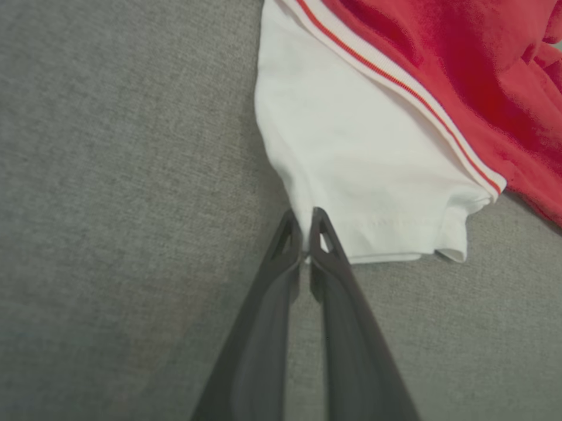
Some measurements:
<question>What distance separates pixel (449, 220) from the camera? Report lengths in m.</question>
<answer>0.140 m</answer>
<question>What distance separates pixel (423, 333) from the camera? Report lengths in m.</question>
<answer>0.129 m</answer>
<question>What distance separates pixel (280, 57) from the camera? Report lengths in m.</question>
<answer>0.119 m</answer>
